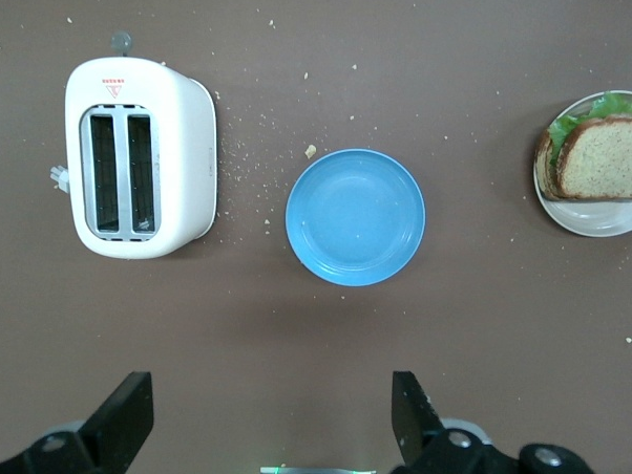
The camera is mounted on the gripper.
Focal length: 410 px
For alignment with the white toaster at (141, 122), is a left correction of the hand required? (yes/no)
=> Yes
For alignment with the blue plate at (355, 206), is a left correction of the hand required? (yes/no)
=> No
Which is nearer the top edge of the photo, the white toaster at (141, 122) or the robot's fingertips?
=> The white toaster at (141, 122)
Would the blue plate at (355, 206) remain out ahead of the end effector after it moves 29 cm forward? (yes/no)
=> Yes
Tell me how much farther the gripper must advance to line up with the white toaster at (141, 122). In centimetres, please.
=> 31.5
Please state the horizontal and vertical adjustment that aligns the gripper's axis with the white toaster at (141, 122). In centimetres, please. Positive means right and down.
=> (-17.2, -15.5)
